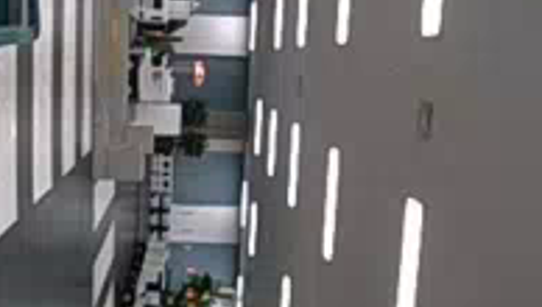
Prompt: How much farther from the viewer is the point at x=241, y=15 than the point at x=476, y=180? Give it in metres. A rough figure will do.
Response: about 6.9 m

Prompt: Which is nearer in depth, the point at x=459, y=249 or the point at x=375, y=294?
Response: the point at x=459, y=249

Prompt: How far does the point at x=171, y=302 lie from the point of view of this shot? Give it in metres. A rough figure will do.
Response: about 10.1 m

